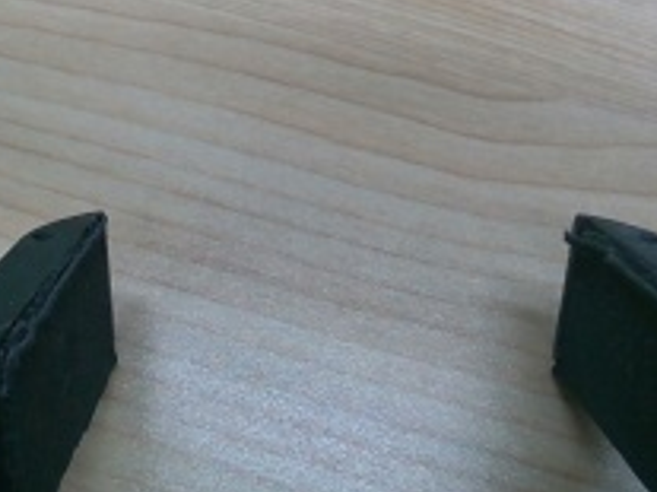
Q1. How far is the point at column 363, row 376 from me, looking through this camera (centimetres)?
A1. 10.4 centimetres from the camera.

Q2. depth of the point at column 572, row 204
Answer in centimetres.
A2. I'd estimate 12.0 centimetres.

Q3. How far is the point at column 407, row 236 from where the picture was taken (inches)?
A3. About 4.6 inches from the camera.

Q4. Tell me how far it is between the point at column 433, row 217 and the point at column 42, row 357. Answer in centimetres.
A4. About 7.0 centimetres, straight-line.

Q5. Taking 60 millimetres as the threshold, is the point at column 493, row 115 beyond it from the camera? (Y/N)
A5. Y

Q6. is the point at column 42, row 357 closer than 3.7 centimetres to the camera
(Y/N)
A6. N

